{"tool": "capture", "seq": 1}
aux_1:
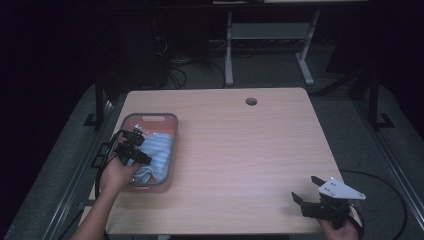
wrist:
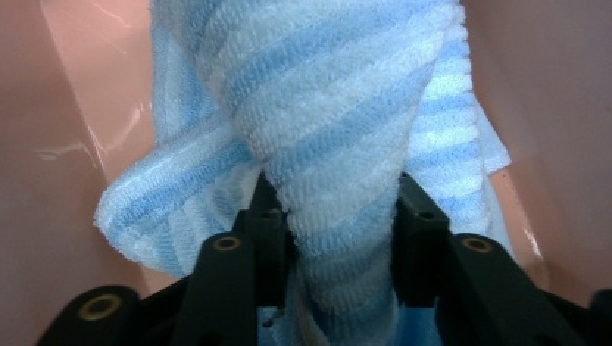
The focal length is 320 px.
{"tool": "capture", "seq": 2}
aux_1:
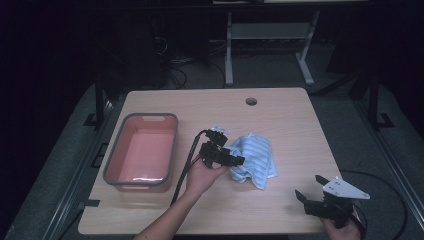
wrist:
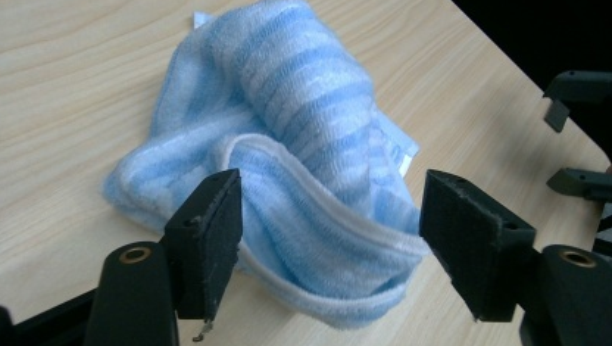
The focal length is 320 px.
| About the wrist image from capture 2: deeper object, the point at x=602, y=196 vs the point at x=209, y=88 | the point at x=602, y=196 |
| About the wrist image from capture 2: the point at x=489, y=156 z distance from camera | 28 cm |
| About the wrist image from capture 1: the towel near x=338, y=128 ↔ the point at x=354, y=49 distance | 2 cm |
